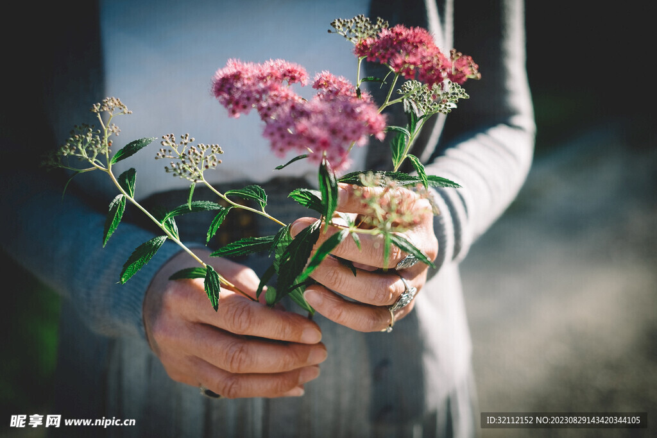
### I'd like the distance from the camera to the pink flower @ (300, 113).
Maybe 0.243 meters.

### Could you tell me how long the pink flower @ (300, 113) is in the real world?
About 0.095 meters, I think.

